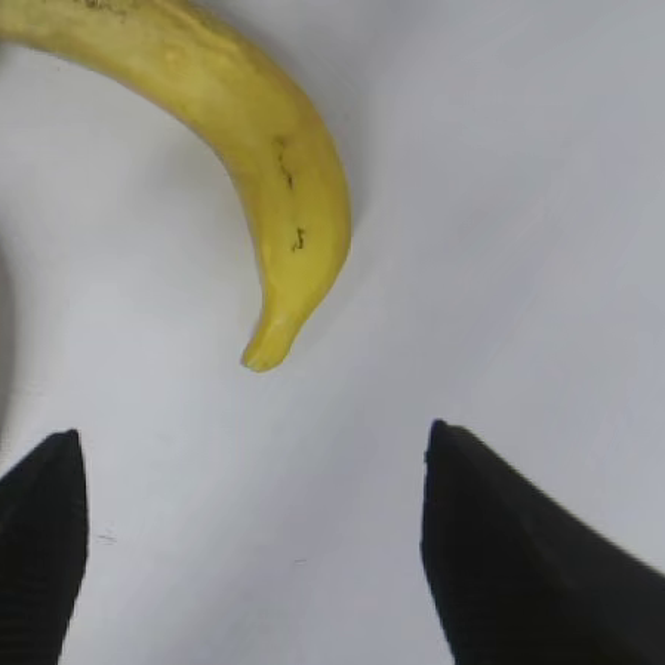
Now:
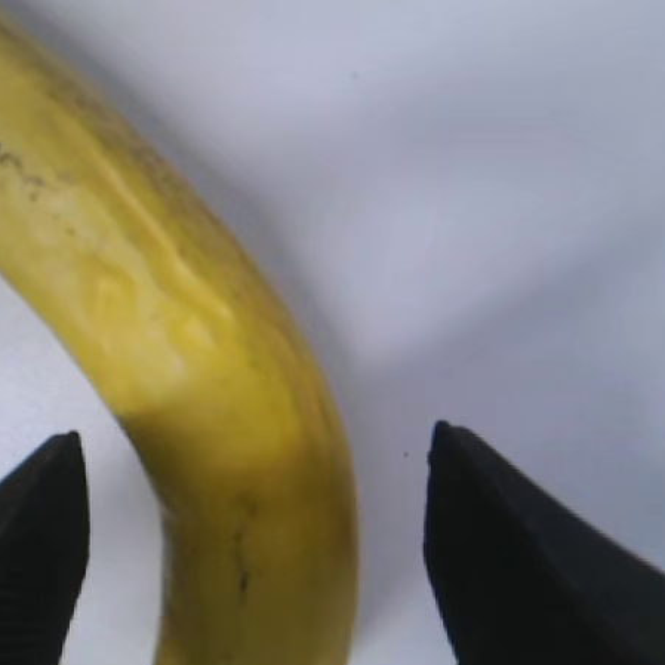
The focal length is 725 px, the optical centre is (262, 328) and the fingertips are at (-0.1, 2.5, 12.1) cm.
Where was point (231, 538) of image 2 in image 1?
[277, 160]
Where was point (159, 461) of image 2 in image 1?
[226, 139]
